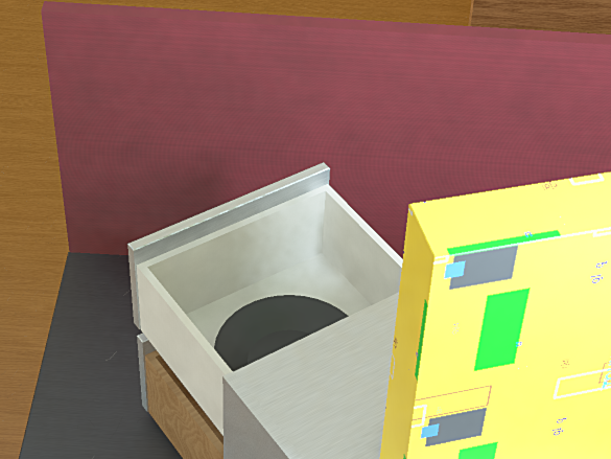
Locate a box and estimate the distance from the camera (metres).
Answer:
[527,330], 1.024 metres

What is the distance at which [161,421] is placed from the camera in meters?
1.549

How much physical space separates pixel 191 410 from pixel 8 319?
130.3cm

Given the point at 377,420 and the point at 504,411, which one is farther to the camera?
the point at 377,420

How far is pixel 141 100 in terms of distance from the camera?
1.662 meters

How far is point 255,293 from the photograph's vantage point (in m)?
1.527

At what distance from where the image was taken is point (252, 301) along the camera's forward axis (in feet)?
4.980

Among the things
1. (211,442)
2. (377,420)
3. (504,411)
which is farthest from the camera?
(211,442)

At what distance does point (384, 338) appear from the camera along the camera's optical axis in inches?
51.56

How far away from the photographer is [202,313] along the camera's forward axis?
4.932 feet

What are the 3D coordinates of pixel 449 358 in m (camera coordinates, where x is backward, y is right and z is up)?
(-1.022, 0.107, -0.095)

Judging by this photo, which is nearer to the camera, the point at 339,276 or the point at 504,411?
the point at 504,411

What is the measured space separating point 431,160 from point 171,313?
1.531 feet

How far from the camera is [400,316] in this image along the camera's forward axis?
105.0 cm

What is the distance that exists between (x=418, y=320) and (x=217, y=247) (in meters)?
0.493

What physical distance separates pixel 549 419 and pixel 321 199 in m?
0.479

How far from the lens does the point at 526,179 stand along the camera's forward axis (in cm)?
172.0

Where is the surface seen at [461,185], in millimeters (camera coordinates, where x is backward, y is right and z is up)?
(-1732, 196, 55)
